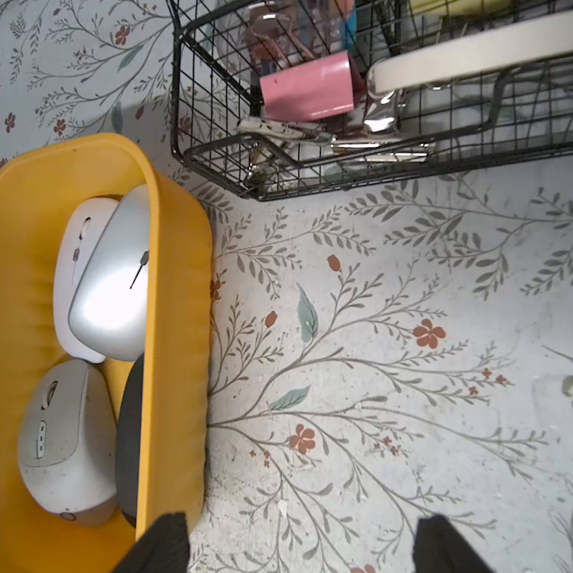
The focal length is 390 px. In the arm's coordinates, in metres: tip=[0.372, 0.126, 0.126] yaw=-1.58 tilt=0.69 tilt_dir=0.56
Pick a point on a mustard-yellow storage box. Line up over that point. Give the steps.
Mustard-yellow storage box: at (42, 560)
Where the gripper would land: (400, 437)
Offset right in the image: about -0.227 m
Offset up in the image: about -0.087 m
Image right, in the arm's axes = (cos(yaw), sin(yaw)) = (cos(-1.58), sin(-1.58)) = (-0.009, -1.000)
Image up, in the arm's axes = (-sin(yaw), cos(yaw)) = (1.000, -0.009)
Move = offset right * image right + offset up * image up = -0.227 * (-0.009, -1.000) + (-0.087) * (1.000, -0.009) = (-0.085, 0.228) m
Goal = tip + move = (0.372, 0.126) + (-0.085, 0.228) = (0.287, 0.354) m
Distance to move = sqrt((-0.085)^2 + 0.228^2) = 0.243 m
Lined up before moving (within 0.02 m)? 0.243 >= 0.02, so no
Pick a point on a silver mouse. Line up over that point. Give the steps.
Silver mouse: at (112, 292)
Where the gripper would land: (400, 437)
Offset right in the image: about -0.171 m
Offset up in the image: about 0.075 m
Image right, in the arm's axes = (cos(yaw), sin(yaw)) = (cos(-1.58), sin(-1.58)) = (-0.009, -1.000)
Image up, in the arm's axes = (-sin(yaw), cos(yaw)) = (1.000, -0.009)
Move = offset right * image right + offset up * image up = -0.171 * (-0.009, -1.000) + 0.075 * (1.000, -0.009) = (0.077, 0.170) m
Goal = tip + move = (0.372, 0.126) + (0.077, 0.170) = (0.449, 0.296) m
Distance to move = sqrt(0.077^2 + 0.170^2) = 0.187 m
Lined up before moving (within 0.02 m)? 0.187 >= 0.02, so no
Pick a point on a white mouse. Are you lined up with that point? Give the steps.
White mouse: at (65, 443)
Where the gripper would land: (400, 437)
Offset right in the image: about -0.212 m
Offset up in the image: about -0.016 m
Image right, in the arm's axes = (cos(yaw), sin(yaw)) = (cos(-1.58), sin(-1.58)) = (-0.009, -1.000)
Image up, in the arm's axes = (-sin(yaw), cos(yaw)) = (1.000, -0.009)
Move = offset right * image right + offset up * image up = -0.212 * (-0.009, -1.000) + (-0.016) * (1.000, -0.009) = (-0.014, 0.212) m
Goal = tip + move = (0.372, 0.126) + (-0.014, 0.212) = (0.358, 0.338) m
Distance to move = sqrt((-0.014)^2 + 0.212^2) = 0.212 m
Lined up (within 0.02 m)? 0.212 >= 0.02, so no
